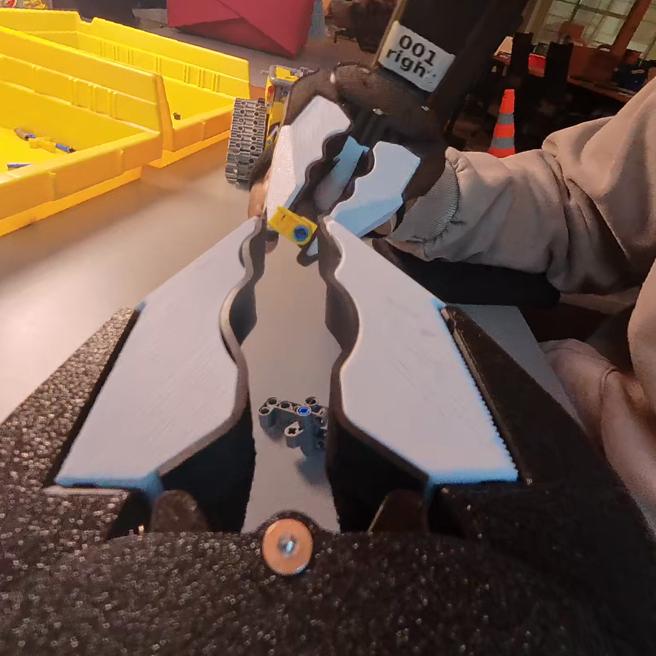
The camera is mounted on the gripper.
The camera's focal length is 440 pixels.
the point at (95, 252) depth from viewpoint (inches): 12.5
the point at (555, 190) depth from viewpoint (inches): 14.8
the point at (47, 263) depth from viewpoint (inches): 11.5
